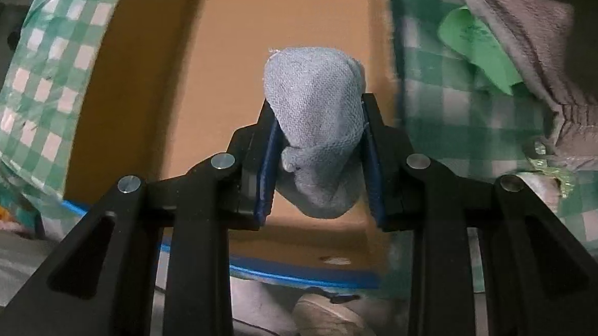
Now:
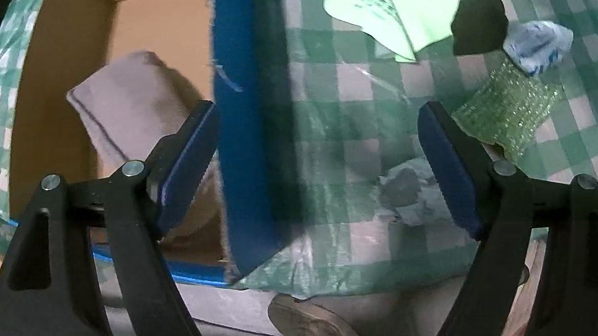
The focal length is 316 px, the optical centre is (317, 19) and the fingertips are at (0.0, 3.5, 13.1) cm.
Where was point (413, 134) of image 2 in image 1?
[494, 160]
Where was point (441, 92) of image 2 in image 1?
[518, 127]
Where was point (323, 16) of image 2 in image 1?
[435, 41]
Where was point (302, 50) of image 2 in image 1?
[417, 69]
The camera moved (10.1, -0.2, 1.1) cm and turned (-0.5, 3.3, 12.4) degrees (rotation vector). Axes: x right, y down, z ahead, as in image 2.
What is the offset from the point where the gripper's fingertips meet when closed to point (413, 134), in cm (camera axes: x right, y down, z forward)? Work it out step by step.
In image 1: (494, 160)
Lens distortion: too large to triangulate
Depth ≈ 25.1 cm
Right of the camera ≈ 8.2 cm
Down from the camera ≈ 9.9 cm
From the fingertips = (right, down, depth) - fingertips = (8.2, 9.9, 25.1) - (0.0, 3.5, 13.1) = (8.2, 6.4, 12.0) cm
Between the fingers? no
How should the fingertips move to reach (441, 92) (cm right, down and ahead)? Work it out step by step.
In image 1: (518, 127)
Lens distortion: too large to triangulate
Depth ≈ 27.0 cm
Right of the camera ≈ 11.4 cm
Down from the camera ≈ 6.8 cm
From the fingertips = (right, down, depth) - fingertips = (11.4, 6.8, 27.0) - (0.0, 3.5, 13.1) = (11.4, 3.3, 13.9) cm
Between the fingers? no
